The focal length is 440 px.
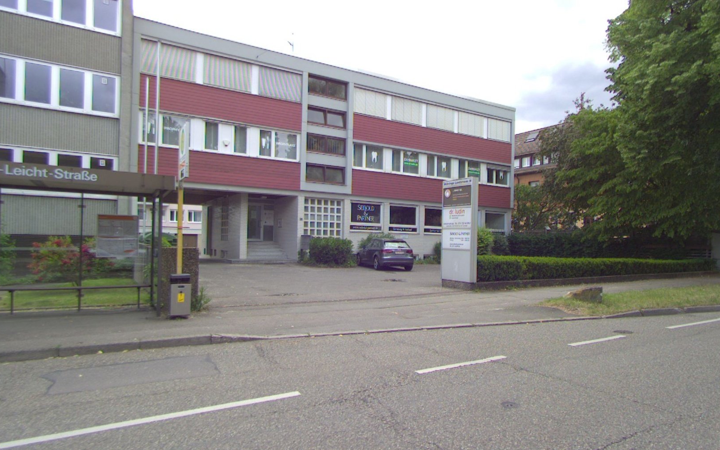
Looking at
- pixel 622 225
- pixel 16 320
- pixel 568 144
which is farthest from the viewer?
pixel 568 144

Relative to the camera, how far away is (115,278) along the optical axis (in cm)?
1520

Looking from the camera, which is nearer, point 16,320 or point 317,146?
point 16,320

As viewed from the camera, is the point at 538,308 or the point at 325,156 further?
the point at 325,156

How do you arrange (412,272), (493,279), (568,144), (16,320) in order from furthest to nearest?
(568,144) → (412,272) → (493,279) → (16,320)

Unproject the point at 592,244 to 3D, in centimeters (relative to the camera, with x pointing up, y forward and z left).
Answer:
(-112, 2571, -1357)

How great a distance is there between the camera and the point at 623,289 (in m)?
12.3

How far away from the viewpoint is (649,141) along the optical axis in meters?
17.2

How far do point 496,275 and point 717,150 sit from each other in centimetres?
1021

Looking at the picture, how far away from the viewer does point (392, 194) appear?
85.4 feet

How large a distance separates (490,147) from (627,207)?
10.6 metres

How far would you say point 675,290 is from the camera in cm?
1161

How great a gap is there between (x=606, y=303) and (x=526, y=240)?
65.8ft

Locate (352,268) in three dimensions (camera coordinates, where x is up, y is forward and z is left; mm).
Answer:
(-1865, 19609, 346)

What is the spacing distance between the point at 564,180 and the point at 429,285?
1764cm

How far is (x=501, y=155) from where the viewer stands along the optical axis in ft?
102

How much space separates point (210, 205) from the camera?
93.3 ft

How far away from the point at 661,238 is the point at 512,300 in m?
16.6

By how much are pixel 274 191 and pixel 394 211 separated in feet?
44.0

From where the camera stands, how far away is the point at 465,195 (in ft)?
41.9

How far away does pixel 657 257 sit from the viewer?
1867 cm

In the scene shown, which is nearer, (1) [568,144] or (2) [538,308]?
(2) [538,308]

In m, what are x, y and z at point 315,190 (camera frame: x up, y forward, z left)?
(1.78, 23.63, 2.41)
